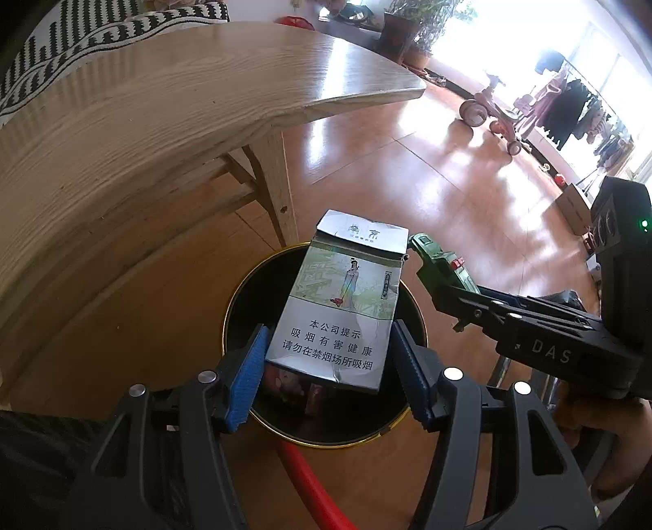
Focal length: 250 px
Depth of pixel (x=371, y=314) from the viewer?
Answer: 12.5 cm
Is the gap between the camera and pixel (x=405, y=199) smaller than 50 cm?
Answer: no
what is distance of pixel (x=401, y=214) to the camera
Answer: 81.4 cm
Can you measure pixel (x=401, y=214) to pixel (x=371, y=314)?
Answer: 75.3 cm
what depth is pixel (x=327, y=267) at
Answer: 14.3 cm
Out of pixel (x=512, y=112) and pixel (x=162, y=274), which is closer in?
Answer: pixel (x=162, y=274)
